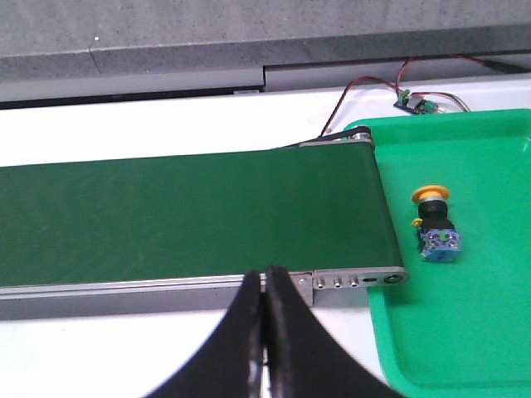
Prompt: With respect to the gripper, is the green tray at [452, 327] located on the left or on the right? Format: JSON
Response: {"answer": "right"}

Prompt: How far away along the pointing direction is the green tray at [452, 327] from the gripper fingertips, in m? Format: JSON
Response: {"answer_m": 0.205}

